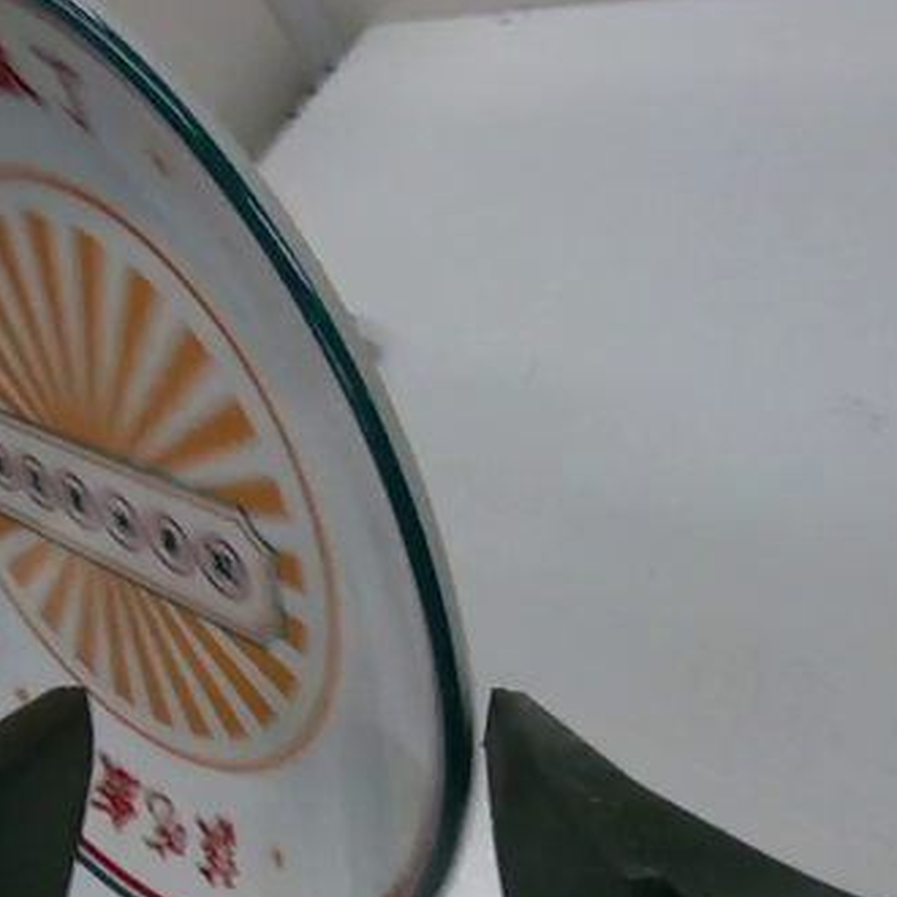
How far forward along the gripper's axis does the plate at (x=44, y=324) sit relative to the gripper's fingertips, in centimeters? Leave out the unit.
7.1
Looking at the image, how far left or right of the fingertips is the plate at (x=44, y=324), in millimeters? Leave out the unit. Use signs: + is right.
-43
